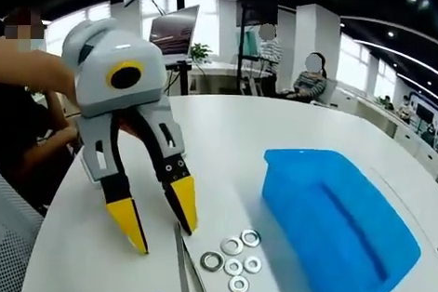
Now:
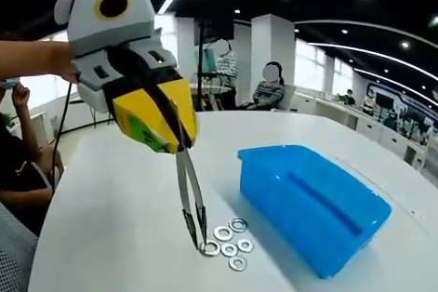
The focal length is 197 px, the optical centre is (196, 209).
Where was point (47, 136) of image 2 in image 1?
hidden
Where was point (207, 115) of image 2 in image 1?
[244, 100]
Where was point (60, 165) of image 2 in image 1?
hidden
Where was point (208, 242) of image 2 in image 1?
[213, 253]
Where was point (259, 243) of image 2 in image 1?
[269, 264]
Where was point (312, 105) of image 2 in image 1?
[353, 104]
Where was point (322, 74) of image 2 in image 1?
[365, 73]
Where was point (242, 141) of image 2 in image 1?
[274, 136]
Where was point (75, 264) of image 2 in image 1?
[73, 255]
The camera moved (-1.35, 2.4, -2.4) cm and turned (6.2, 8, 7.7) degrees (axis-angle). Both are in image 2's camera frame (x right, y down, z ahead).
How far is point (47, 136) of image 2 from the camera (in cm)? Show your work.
In image 1: hidden, so can't triangulate
Depth by eye ≈ 286.7 cm
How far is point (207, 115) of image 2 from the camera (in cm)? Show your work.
In image 1: (244, 100)
Lens distortion: too large to triangulate
Depth by eye ≈ 60.5 cm
